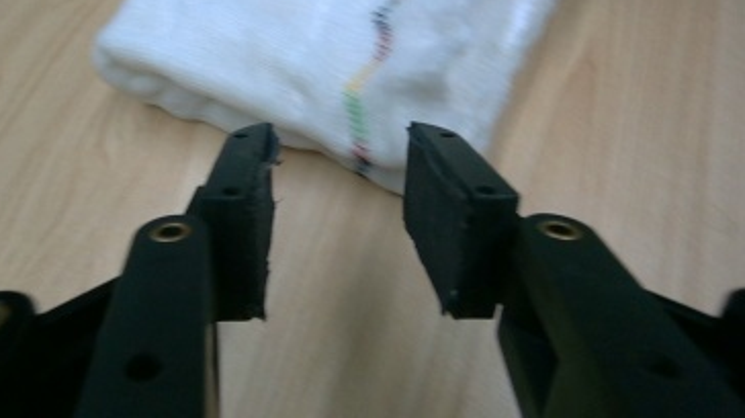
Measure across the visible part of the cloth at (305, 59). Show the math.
True span ≈ 14.8 cm
Edge pixels: (95, 59), (522, 59)
Span in the image = 522 - 95 = 427 px
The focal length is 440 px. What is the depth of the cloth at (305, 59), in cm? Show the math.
Depth = focal length * true span / span in the image = 440 * 14.8 / 427 = 15.3 cm
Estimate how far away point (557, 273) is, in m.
0.062
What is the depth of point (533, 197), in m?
0.139
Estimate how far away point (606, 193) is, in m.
0.137
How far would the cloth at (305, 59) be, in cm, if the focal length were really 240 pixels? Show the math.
Depth = focal length * true span / span in the image = 240 * 14.8 / 427 = 8.3 cm
